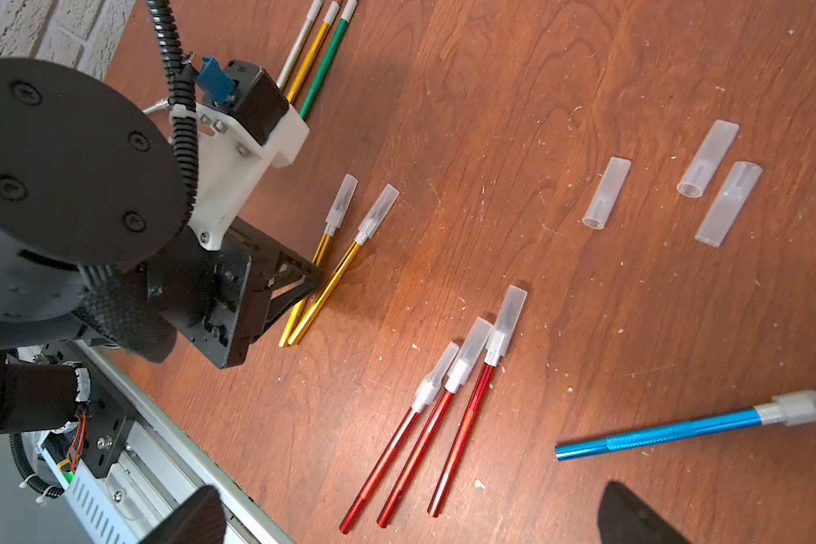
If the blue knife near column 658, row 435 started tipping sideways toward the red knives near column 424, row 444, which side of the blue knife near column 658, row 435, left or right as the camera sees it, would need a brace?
left
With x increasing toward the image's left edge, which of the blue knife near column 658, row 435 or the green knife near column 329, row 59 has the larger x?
the green knife
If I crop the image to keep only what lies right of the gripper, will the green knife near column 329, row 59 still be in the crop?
no
